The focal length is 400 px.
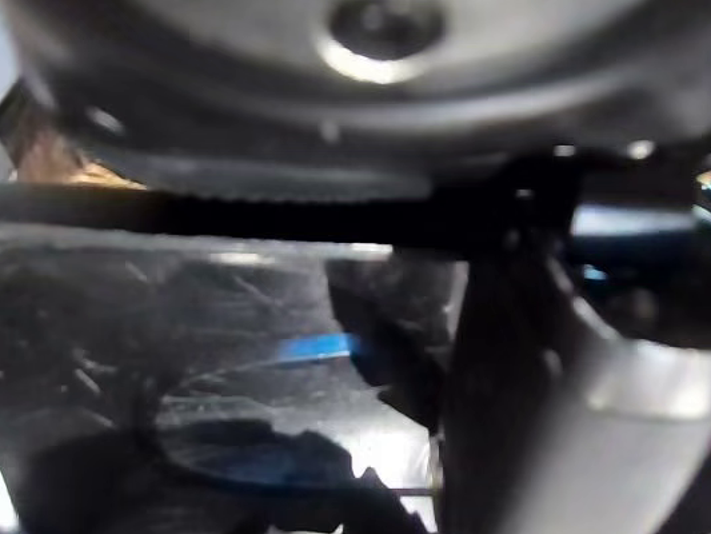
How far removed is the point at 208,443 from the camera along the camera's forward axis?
0.390 feet

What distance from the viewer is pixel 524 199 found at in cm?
6.0

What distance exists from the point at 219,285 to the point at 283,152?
5.2cm

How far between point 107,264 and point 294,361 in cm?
4.9

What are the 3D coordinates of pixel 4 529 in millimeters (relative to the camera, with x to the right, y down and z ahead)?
(-112, 84, 125)

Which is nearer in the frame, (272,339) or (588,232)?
(588,232)

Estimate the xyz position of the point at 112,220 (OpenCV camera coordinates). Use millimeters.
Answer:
(-42, -8, 73)

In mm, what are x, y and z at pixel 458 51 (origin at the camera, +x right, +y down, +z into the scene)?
(11, -23, 44)

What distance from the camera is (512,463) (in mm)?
57

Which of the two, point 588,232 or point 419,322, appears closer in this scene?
point 588,232

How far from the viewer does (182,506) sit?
0.123 m

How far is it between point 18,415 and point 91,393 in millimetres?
23

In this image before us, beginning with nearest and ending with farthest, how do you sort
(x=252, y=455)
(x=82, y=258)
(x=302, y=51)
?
(x=302, y=51) < (x=82, y=258) < (x=252, y=455)

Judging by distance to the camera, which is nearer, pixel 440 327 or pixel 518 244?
pixel 518 244

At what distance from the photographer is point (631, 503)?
4.8 cm

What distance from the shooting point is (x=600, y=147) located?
0.052 meters

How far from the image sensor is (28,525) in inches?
5.01

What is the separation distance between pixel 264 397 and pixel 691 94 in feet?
0.357

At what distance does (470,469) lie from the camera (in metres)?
0.067

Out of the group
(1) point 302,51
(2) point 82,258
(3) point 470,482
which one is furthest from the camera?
(2) point 82,258

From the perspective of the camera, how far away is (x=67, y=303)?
0.101m

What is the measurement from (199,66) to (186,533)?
5.39 inches

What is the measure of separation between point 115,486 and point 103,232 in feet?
0.314
